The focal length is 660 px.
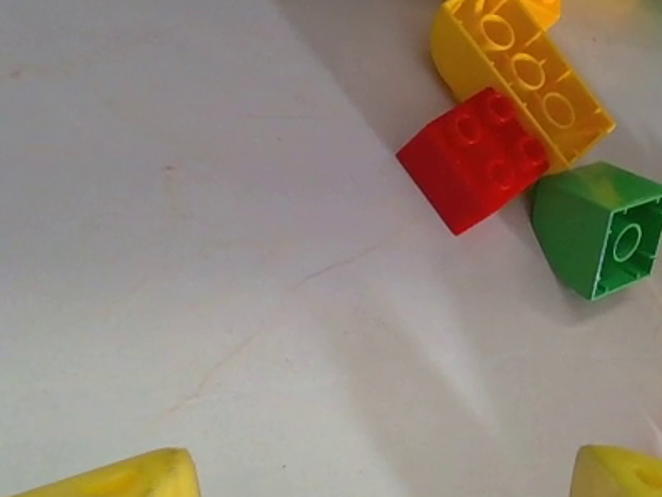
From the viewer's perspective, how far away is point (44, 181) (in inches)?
6.24

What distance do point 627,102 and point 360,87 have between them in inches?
4.69

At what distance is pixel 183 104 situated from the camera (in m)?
0.179

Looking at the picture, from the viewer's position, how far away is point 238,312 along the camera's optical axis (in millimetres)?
166

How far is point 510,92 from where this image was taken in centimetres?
19.6

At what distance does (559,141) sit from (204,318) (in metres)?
0.123

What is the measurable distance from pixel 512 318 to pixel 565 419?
0.033 meters

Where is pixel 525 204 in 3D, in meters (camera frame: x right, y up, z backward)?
(0.065, 0.014, -0.214)

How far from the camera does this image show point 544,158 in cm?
19.2

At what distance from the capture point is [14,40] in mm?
167

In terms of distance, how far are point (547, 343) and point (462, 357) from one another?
32mm

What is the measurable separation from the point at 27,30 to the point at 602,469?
0.538 feet

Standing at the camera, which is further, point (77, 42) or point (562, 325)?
point (562, 325)

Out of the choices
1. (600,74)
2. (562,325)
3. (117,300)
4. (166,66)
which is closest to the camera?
(117,300)

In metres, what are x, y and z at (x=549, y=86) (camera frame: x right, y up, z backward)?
(0.073, 0.054, -0.214)

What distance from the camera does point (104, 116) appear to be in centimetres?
16.9

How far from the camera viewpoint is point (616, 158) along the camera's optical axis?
238mm

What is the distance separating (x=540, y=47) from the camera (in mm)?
213

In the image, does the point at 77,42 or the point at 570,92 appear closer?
the point at 77,42

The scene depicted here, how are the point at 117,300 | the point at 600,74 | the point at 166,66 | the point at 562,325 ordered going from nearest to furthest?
the point at 117,300 < the point at 166,66 < the point at 562,325 < the point at 600,74

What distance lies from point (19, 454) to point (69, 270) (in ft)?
0.133

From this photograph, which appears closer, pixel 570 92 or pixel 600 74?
pixel 570 92

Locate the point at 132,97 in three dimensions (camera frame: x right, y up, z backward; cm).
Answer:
(-5.1, 3.9, -17.4)
